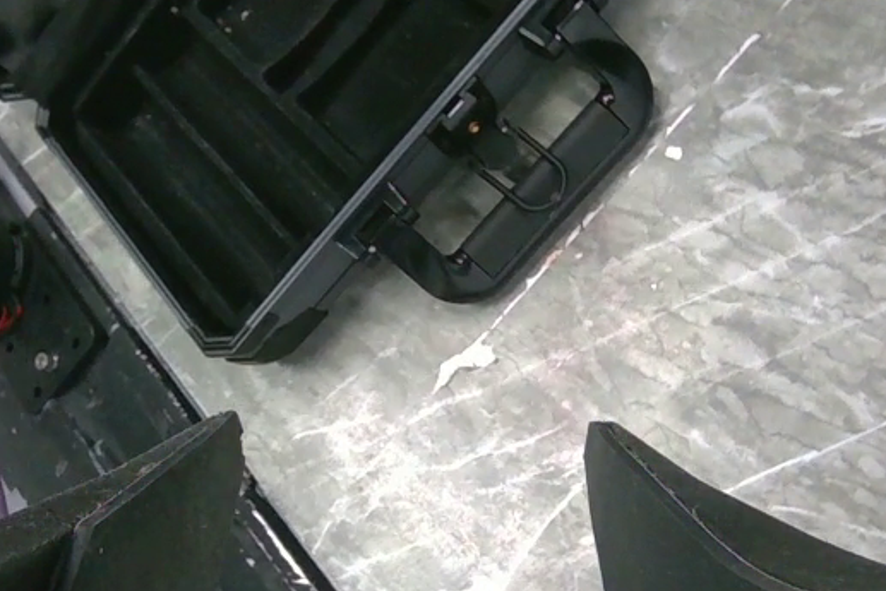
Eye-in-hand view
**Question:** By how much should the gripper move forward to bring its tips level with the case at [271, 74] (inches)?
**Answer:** 11.2 in

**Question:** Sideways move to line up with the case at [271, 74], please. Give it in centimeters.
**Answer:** left 8.5 cm

